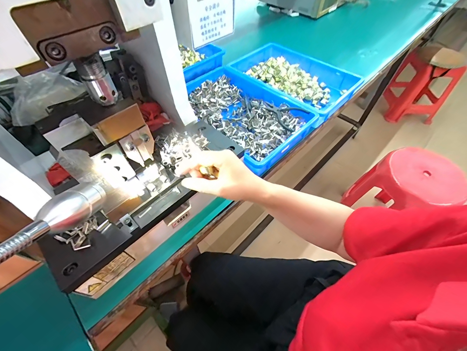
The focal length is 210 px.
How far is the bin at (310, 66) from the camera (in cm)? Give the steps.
Opposite edges: (229, 63), (363, 81)
Actual span across the view ≈ 44.5 cm
Apparent span = √((363 - 229)² + (81 - 63)²) = 135 px
Distance from the camera = focal length · actual span / apparent span = 210 · 44.5 / 135 = 69.2 cm
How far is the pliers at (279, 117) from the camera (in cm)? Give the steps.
Opposite edges: (264, 106), (294, 131)
Actual span across the view ≈ 10.4 cm
Apparent span = √((294 - 264)² + (131 - 106)²) = 39 px
Distance from the camera = focal length · actual span / apparent span = 210 · 10.4 / 39 = 56.0 cm
